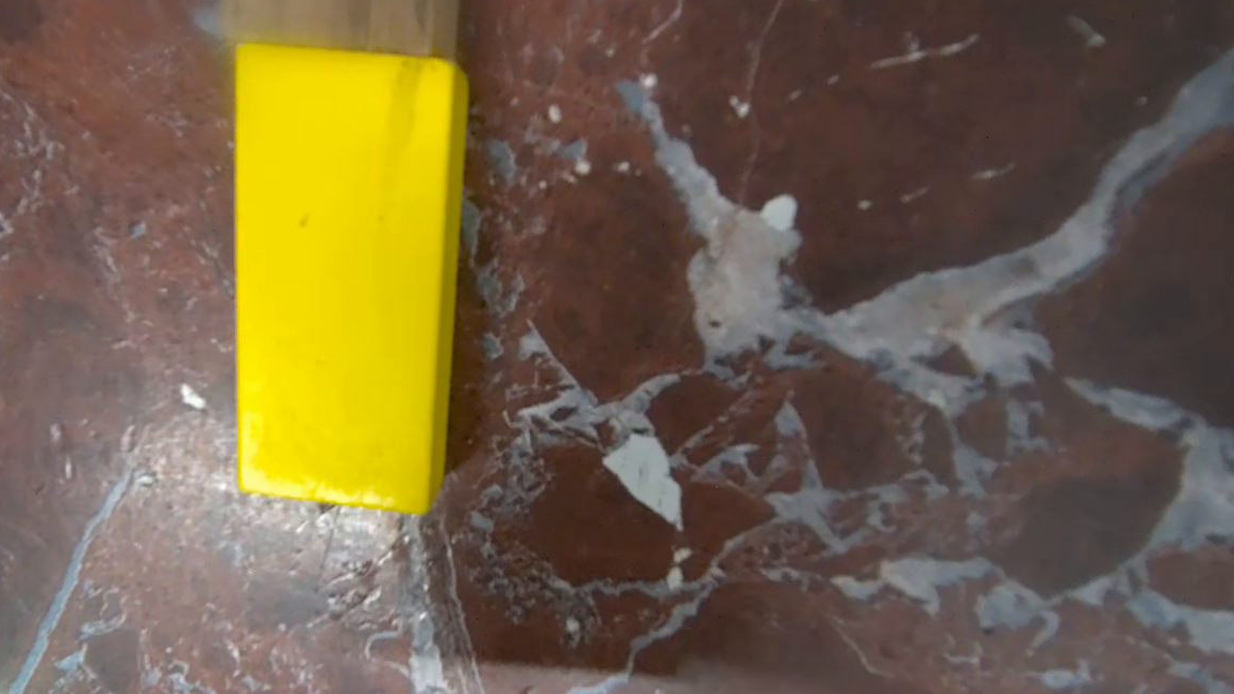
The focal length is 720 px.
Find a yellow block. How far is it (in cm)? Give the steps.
Location: (349, 121)
Edge pixels: (237, 272), (453, 286)
Apparent size = sqrt((453 - 237)^2 + (286 - 272)^2) = 216 px
True size ≈ 3.1 cm
Distance from the camera = focal length * true size / apparent size = 720 * 3.1 / 216 = 10.3 cm
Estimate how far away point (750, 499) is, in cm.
11.9
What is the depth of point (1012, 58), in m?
0.10
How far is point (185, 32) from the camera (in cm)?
11.2
